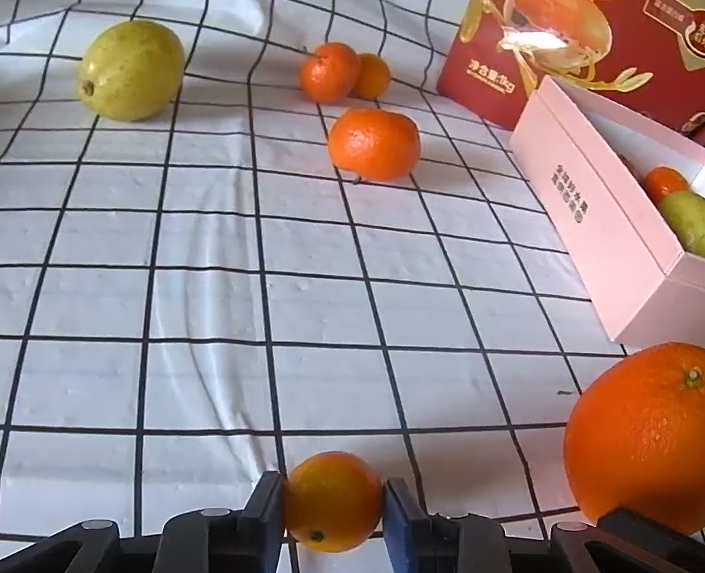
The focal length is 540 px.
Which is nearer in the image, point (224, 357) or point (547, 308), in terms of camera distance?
point (224, 357)

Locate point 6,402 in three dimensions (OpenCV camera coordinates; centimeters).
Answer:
(-12.0, 3.7, 15.8)

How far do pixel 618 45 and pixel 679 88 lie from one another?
0.228 ft

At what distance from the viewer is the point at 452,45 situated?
0.416 meters

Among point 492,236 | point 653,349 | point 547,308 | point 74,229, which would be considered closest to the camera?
point 653,349

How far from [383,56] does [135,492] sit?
14.58 inches

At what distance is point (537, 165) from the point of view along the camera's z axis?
14.26 inches

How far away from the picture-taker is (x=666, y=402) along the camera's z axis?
0.486ft

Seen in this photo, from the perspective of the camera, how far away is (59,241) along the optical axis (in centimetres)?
21.7

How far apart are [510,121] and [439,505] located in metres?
0.343

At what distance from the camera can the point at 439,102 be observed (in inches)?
17.03

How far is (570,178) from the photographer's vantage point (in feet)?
1.059

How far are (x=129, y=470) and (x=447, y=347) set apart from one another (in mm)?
140

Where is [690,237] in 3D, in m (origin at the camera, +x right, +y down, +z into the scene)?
(0.229, -0.040, 0.317)

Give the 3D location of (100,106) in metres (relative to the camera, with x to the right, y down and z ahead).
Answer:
(-0.139, -0.105, 0.271)

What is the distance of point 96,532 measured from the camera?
0.264 feet

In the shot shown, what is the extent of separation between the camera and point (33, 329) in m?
0.182

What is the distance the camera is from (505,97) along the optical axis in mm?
416

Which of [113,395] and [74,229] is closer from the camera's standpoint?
[113,395]

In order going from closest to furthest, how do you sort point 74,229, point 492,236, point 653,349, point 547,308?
1. point 653,349
2. point 74,229
3. point 547,308
4. point 492,236

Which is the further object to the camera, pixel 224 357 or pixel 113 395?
pixel 224 357

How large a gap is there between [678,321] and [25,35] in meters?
0.448

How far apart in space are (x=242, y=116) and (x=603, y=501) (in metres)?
0.292
